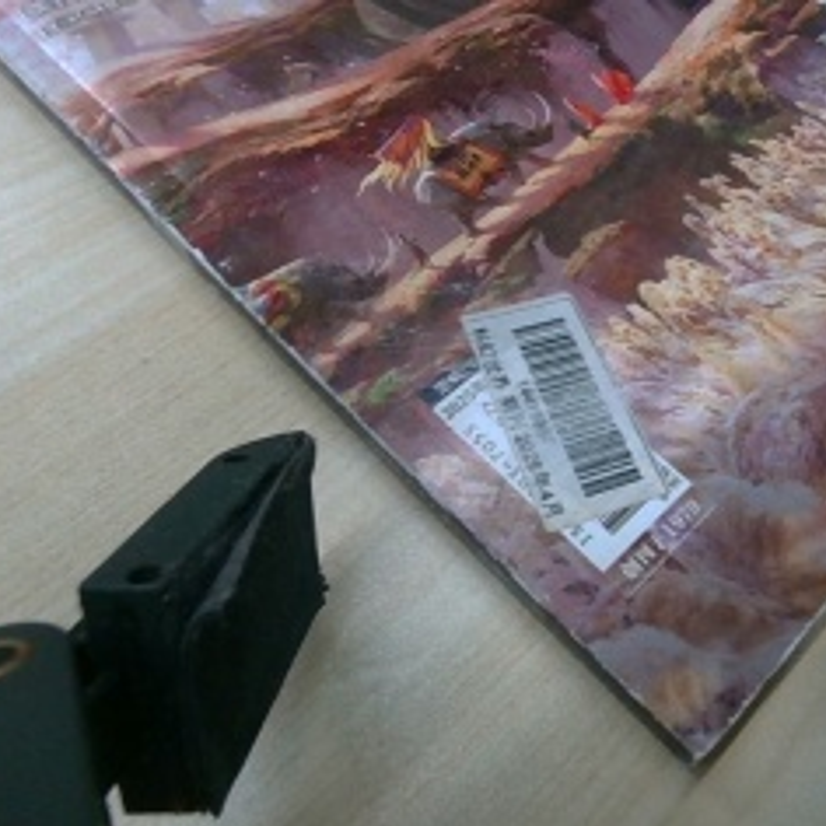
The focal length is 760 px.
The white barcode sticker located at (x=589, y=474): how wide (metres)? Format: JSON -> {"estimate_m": 0.019}
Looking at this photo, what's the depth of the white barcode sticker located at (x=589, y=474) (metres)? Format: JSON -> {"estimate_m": 0.113}
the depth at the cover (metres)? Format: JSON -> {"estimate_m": 0.137}
